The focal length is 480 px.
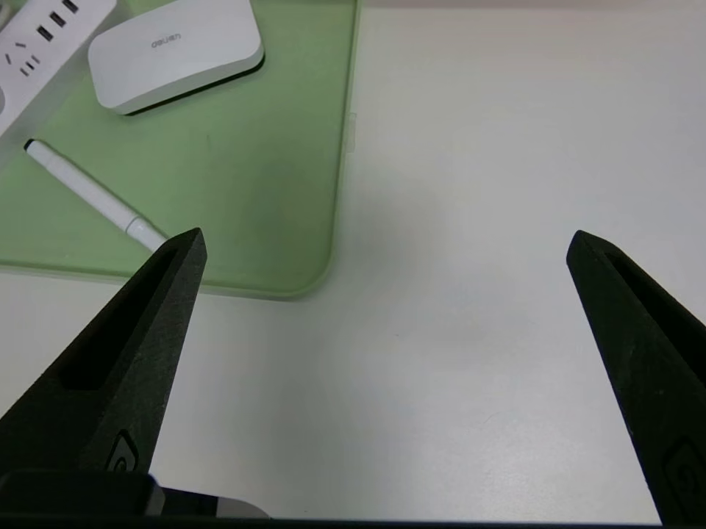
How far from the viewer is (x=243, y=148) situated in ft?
1.18

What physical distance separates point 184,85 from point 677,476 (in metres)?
0.36

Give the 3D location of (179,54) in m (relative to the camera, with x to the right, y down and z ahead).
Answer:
(-0.124, -0.150, 0.338)

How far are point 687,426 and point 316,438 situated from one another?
28.2 cm

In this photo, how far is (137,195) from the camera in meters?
0.36

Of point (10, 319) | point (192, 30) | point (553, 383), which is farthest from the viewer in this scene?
point (10, 319)

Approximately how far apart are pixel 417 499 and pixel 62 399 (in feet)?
0.95

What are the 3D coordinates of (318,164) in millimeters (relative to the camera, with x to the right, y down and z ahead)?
(-25, -73, 350)

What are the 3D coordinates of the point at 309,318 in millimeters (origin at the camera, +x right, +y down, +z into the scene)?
(-31, 38, 337)

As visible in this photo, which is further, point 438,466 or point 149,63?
point 149,63

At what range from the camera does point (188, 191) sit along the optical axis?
0.36 m

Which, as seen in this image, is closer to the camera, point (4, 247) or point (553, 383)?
point (553, 383)

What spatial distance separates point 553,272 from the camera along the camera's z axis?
1.056ft

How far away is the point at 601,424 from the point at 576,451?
0.078 ft

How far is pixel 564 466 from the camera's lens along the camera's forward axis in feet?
1.00

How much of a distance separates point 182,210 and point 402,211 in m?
0.16

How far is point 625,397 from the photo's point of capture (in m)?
0.09

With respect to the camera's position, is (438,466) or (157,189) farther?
(157,189)

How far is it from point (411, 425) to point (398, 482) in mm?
38

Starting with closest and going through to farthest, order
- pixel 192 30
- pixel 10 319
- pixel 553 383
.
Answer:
pixel 553 383, pixel 192 30, pixel 10 319

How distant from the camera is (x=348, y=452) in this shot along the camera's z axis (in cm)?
32.1

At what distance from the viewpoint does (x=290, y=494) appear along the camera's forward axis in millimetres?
322

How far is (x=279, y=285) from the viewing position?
34.1 cm
